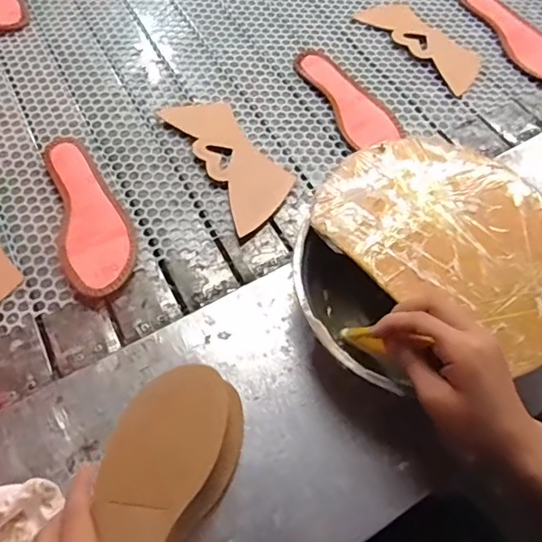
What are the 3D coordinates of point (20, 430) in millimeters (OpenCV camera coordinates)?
(-212, 133, 448)

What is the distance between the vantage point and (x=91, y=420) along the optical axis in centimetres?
45.6

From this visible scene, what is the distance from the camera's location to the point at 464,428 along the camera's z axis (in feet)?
1.189

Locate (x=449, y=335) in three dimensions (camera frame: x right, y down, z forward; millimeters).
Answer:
(122, 43, 362)

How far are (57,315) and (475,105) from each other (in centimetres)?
58.7

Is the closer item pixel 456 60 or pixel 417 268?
pixel 417 268

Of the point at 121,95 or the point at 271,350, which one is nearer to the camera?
the point at 271,350

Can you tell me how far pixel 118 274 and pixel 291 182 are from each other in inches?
8.89

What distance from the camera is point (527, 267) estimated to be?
45.9 cm

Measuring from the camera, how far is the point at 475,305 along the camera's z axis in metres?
0.440

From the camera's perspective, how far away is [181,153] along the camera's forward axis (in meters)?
0.620

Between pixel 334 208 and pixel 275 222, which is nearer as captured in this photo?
pixel 334 208

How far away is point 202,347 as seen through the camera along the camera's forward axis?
0.487m

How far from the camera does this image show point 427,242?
0.467 metres

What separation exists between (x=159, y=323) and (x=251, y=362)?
0.108 meters

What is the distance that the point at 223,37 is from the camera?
71.7 centimetres

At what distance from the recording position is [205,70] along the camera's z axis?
68.6cm

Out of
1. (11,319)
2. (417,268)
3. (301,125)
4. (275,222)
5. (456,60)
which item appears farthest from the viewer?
(456,60)

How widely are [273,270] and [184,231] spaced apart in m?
0.111

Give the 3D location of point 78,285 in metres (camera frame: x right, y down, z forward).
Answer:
(-0.195, 0.013, 0.520)

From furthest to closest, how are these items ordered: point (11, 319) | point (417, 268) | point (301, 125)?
point (301, 125) → point (11, 319) → point (417, 268)

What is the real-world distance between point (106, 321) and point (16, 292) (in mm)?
99

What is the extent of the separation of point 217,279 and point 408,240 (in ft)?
0.664
